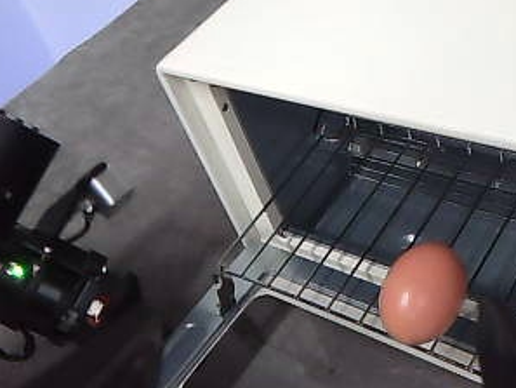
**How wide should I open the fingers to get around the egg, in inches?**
1.8 in

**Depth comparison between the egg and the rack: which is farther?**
The rack

